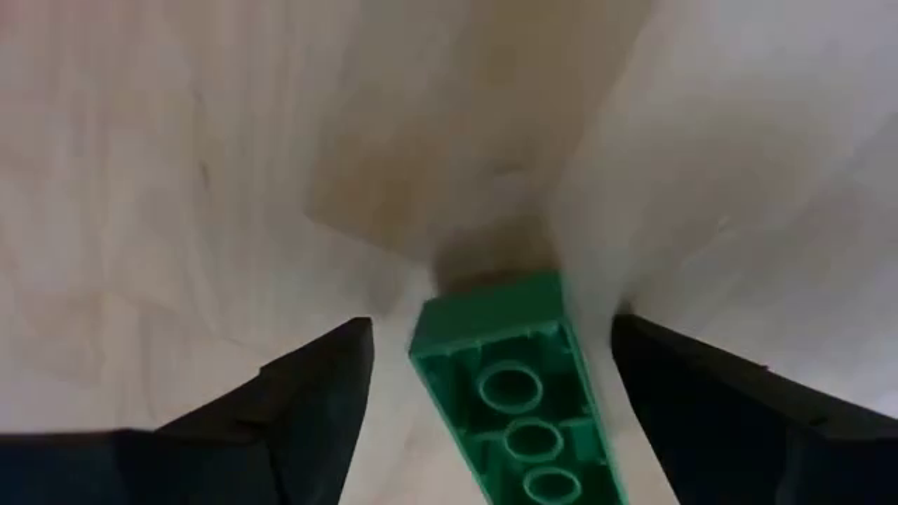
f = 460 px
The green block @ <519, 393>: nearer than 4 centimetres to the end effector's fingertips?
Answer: Yes
